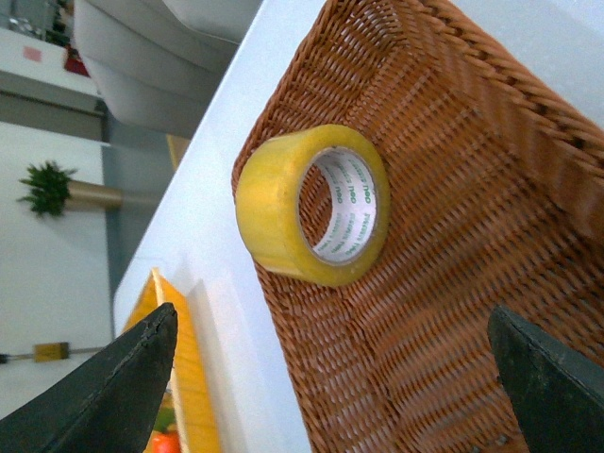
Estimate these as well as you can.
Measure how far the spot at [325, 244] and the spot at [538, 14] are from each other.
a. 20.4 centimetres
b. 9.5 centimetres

a

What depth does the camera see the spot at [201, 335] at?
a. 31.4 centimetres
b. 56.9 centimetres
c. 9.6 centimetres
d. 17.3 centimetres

b

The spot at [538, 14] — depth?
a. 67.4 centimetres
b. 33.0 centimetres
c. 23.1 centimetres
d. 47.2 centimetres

c

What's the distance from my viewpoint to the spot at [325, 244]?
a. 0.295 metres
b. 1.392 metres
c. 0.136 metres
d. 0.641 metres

a

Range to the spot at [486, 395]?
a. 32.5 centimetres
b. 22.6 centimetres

b

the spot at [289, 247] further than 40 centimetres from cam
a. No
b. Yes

a

